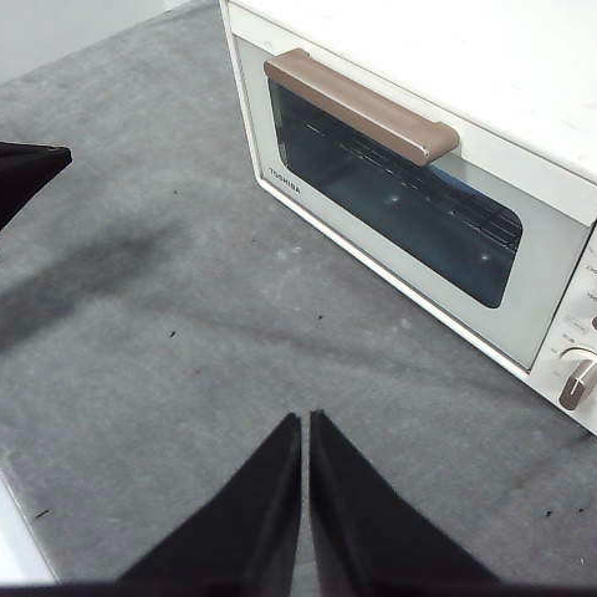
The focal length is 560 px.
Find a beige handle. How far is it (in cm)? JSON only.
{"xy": [421, 139], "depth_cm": 29.1}
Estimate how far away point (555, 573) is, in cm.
33.4
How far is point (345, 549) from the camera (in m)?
0.077
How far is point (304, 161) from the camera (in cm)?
46.6
